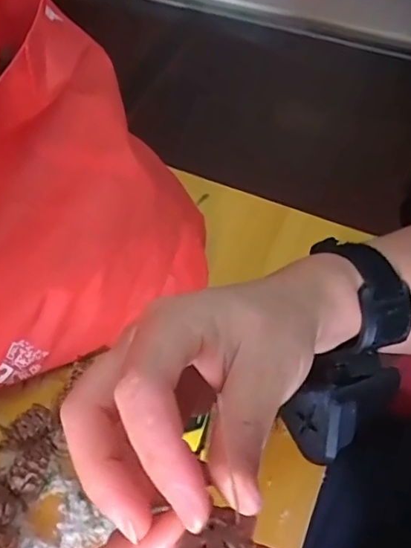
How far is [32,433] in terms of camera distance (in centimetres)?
35.4

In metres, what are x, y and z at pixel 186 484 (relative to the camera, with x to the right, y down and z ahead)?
(-0.005, 0.058, 0.151)

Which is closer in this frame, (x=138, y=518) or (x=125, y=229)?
(x=138, y=518)

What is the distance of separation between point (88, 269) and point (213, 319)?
0.518 ft

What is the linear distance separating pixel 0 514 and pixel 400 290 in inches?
10.44

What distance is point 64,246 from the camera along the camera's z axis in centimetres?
33.1

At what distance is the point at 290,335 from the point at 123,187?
7.73 inches

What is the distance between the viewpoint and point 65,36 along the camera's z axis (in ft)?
1.345

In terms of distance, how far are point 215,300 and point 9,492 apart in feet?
0.726

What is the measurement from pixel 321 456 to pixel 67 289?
17.1 cm

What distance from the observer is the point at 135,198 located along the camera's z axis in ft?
1.211

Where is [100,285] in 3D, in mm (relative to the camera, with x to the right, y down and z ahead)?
(-68, 8, 344)

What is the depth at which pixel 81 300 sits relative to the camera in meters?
0.339

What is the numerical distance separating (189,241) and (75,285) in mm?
115

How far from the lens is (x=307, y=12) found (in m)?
0.612

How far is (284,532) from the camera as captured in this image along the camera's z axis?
355 mm

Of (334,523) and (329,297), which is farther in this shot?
(334,523)

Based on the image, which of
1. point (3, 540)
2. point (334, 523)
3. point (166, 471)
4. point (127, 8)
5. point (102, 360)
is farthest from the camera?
point (127, 8)

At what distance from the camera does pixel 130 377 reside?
0.163 metres

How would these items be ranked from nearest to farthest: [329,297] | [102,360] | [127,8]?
1. [102,360]
2. [329,297]
3. [127,8]

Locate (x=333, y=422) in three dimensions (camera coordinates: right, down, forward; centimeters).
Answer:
(6.0, 7.0, 26.3)

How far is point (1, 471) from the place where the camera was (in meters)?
0.354

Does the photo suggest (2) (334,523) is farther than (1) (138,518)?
Yes
